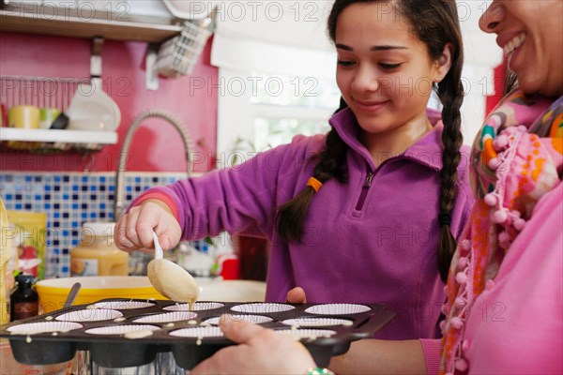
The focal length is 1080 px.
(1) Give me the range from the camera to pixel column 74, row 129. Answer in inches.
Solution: 98.2in.
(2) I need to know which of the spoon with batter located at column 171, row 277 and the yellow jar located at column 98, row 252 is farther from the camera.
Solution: The yellow jar.
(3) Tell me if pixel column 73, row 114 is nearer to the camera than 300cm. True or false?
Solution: True.
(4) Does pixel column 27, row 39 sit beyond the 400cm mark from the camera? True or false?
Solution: False.
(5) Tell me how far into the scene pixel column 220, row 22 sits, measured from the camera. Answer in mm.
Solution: 2771mm.
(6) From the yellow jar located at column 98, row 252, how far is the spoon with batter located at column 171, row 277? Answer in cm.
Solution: 72.9cm.
